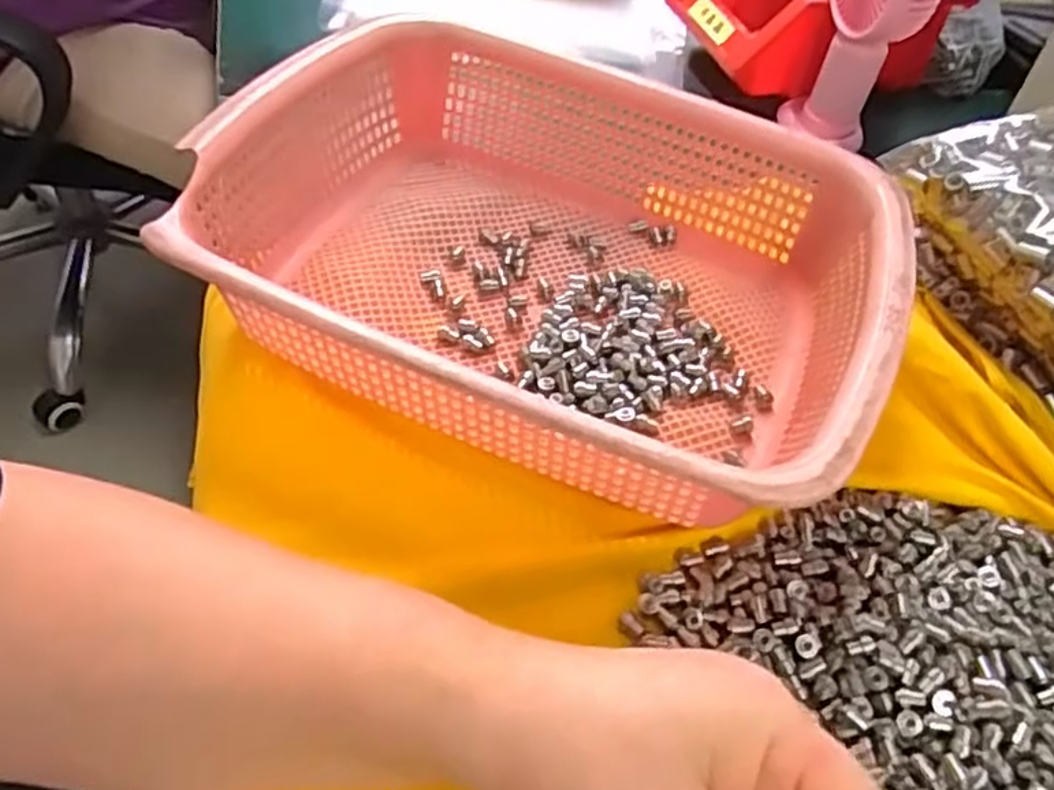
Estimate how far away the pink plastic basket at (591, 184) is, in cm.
37.1
